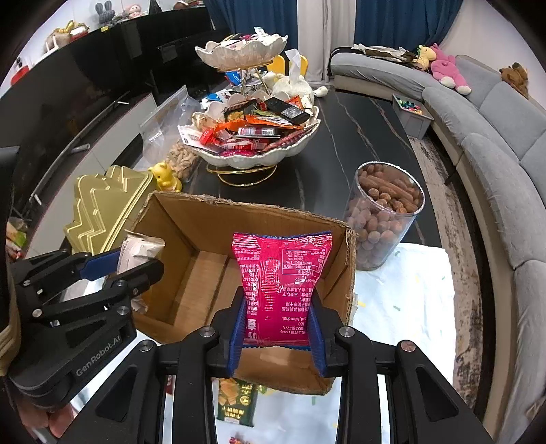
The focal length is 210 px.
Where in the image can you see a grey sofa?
(494,143)

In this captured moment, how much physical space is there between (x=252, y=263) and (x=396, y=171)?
25.5cm

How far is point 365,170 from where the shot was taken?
255 mm

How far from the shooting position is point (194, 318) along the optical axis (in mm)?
283

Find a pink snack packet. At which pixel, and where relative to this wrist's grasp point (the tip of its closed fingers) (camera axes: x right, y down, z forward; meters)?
[281,259], offset (0.001, -0.024, -0.022)

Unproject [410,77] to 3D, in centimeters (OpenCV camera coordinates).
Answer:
(103.2, -121.0, 102.2)

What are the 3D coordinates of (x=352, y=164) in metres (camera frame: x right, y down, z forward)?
(0.180, -0.165, 0.453)

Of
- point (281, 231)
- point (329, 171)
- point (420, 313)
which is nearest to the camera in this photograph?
point (281, 231)

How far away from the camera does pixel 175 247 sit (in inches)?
11.44

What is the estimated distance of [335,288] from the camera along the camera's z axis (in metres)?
0.216

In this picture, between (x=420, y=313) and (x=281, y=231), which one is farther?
(x=420, y=313)

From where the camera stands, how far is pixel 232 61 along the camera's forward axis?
0.295m

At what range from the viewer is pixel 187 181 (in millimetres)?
456

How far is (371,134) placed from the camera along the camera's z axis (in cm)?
52.5

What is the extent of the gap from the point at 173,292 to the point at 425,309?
411mm

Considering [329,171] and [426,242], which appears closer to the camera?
[426,242]

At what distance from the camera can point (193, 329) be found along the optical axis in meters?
0.273

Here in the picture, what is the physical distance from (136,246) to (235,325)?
0.343 feet

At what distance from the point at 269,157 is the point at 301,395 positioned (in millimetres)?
366
